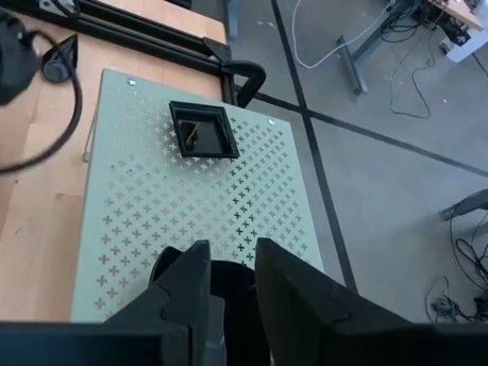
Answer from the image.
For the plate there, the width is 0.059m.
